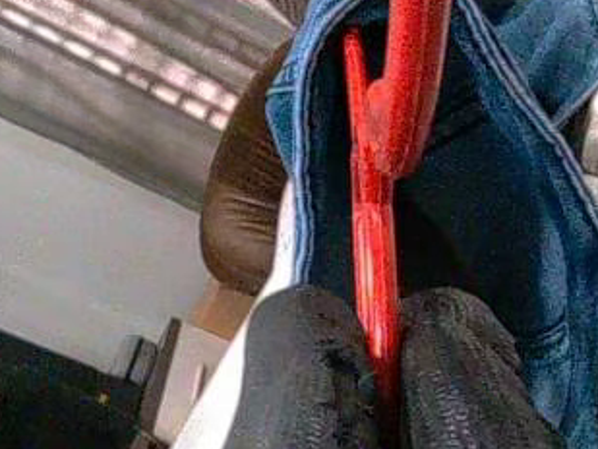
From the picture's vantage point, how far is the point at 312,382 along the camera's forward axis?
72mm

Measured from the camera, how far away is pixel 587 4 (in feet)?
1.004

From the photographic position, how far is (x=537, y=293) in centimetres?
19.6

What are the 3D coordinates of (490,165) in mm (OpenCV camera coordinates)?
(46, -14, 187)

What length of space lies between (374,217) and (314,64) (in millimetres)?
57

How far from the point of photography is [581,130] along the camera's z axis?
277 millimetres

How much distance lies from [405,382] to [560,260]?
128mm

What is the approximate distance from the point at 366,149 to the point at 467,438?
0.155 ft

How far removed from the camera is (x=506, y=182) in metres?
0.189

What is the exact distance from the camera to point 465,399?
6.9 cm

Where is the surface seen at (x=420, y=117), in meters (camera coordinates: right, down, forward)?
(0.013, -0.011, 0.083)

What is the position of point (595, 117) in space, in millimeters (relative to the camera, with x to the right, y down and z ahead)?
(104, -37, 274)

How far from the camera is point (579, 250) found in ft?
0.618

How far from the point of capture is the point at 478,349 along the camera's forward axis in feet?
0.258

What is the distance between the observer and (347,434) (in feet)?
0.218
